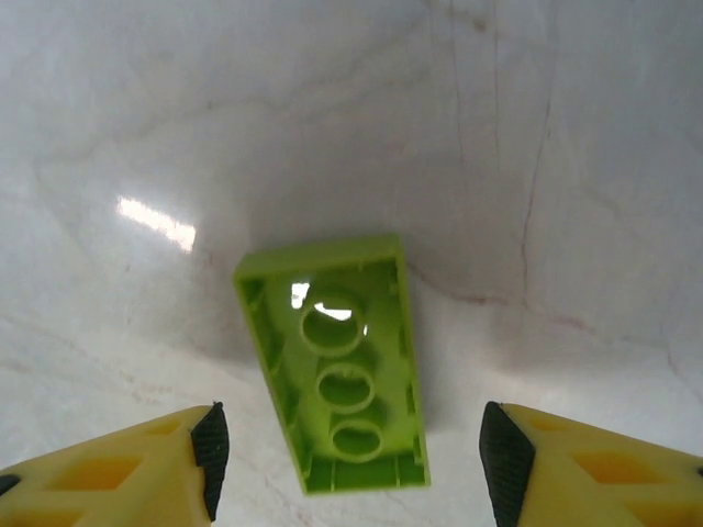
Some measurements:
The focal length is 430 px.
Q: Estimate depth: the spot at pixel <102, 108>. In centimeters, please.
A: 8.0 centimeters
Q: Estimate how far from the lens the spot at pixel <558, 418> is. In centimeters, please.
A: 8.0 centimeters
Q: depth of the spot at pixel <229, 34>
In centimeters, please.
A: 7.4 centimeters
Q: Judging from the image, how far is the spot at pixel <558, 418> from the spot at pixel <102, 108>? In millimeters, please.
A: 103 millimeters
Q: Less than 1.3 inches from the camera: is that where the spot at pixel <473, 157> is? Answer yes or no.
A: no
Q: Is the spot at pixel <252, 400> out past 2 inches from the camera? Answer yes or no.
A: yes
